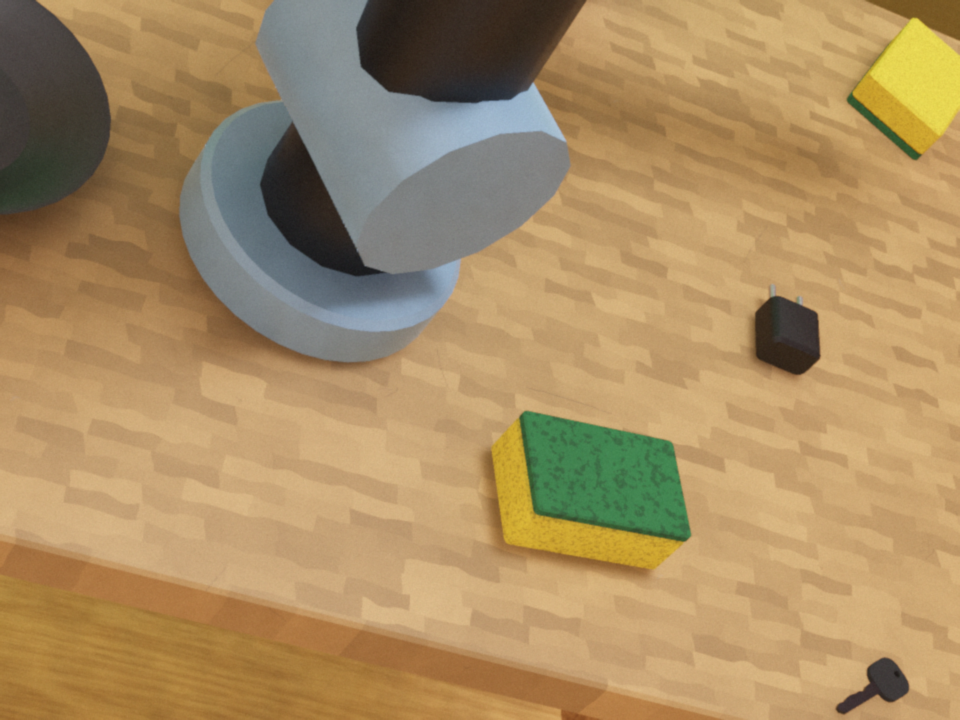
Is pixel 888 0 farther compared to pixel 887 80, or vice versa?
pixel 888 0

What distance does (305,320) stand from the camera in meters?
0.972

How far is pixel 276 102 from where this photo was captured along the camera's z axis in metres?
1.036

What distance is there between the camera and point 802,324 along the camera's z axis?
1163mm

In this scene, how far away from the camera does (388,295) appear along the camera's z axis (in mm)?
997

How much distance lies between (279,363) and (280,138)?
118 millimetres

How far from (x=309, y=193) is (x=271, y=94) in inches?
5.70

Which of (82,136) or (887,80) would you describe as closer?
(82,136)

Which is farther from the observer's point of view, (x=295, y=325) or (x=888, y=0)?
(x=888, y=0)

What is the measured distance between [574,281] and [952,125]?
0.413 meters

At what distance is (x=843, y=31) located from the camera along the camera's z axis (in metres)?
1.408

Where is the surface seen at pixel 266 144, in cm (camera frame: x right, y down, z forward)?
(-10.6, -10.7, 101.5)

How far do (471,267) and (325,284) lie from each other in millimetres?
131

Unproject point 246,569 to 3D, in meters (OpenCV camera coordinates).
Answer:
(-0.104, 0.093, 0.908)

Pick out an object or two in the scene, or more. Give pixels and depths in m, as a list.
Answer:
- sponge [589, 491]: 0.989 m
- charger [787, 334]: 1.151 m

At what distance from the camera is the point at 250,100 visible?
107.9cm

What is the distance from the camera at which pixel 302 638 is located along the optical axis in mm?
927

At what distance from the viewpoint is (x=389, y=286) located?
100.1 centimetres
